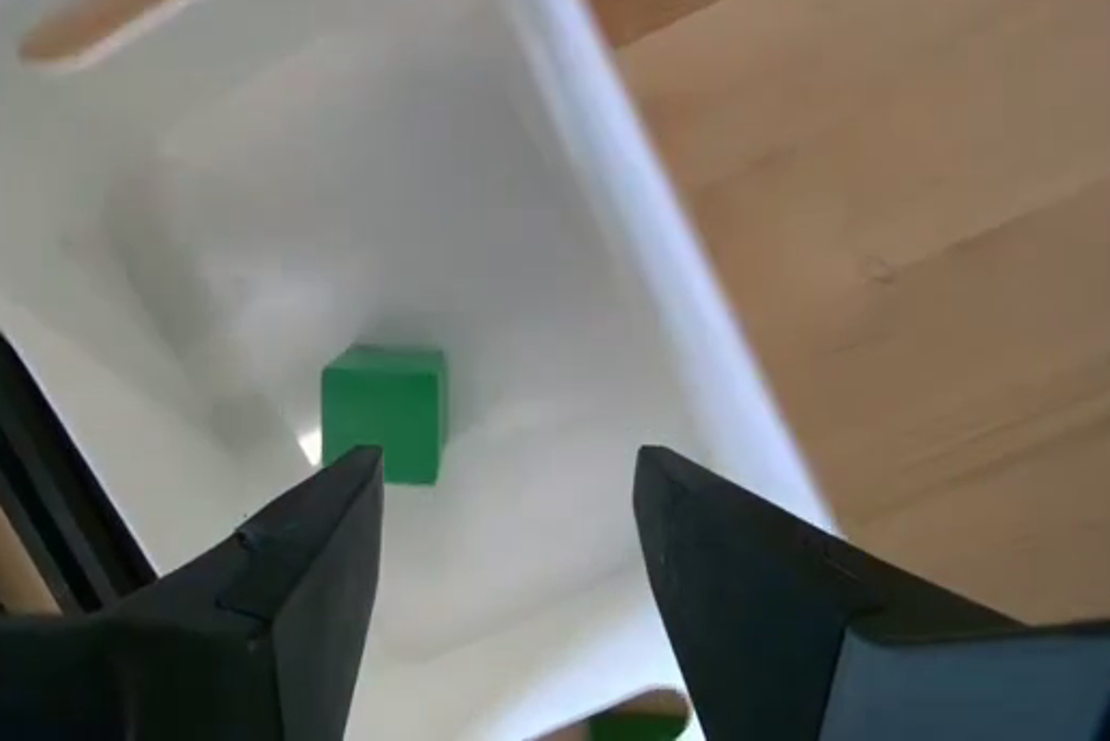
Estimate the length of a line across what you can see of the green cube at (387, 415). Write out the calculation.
Real span ≈ 3.1 cm
Edge pixels: (323, 415), (445, 415)
Span in pixels = 445 - 323 = 122 px
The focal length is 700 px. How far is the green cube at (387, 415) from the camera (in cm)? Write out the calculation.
Depth = focal length * real span / span in pixels = 700 * 3.1 / 122 = 17.8 cm
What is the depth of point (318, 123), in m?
0.196
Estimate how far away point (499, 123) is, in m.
0.194
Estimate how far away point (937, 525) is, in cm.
20.9
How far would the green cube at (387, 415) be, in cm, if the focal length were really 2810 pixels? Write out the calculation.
Depth = focal length * real span / span in pixels = 2810 * 3.1 / 122 = 71.4 cm
